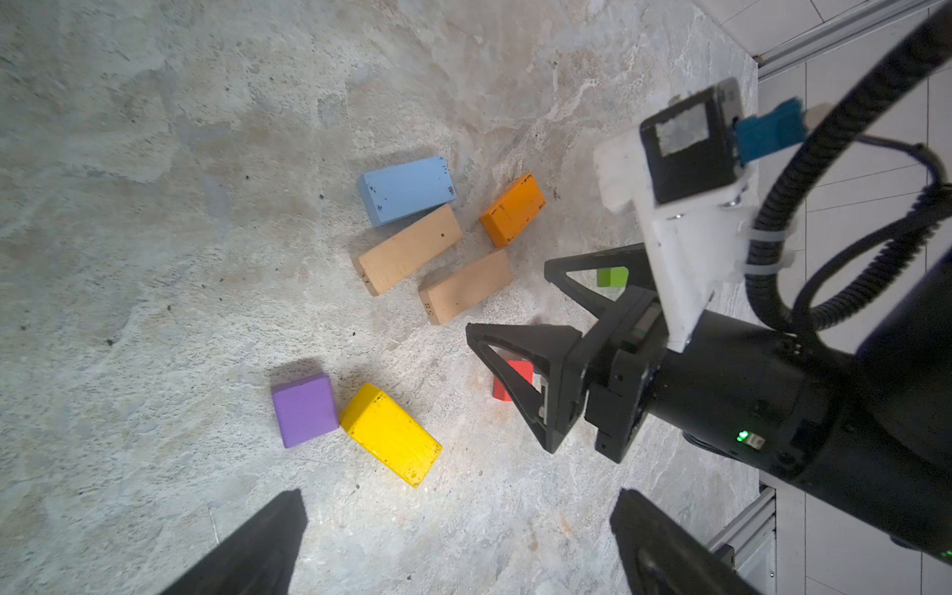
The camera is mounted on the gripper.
> Is the purple wooden cube at (305,410) more or less of a hazard to an arm working on the left side of the view than to one on the right?
More.
> Were this image turned on its side counterclockwise, would the orange wooden brick at (520,203) be shown below or above the purple wooden cube at (305,410)?
Above.
> Is the gripper's right side, from the camera's view, the side facing the yellow rectangular wooden brick at (378,424)?
No.
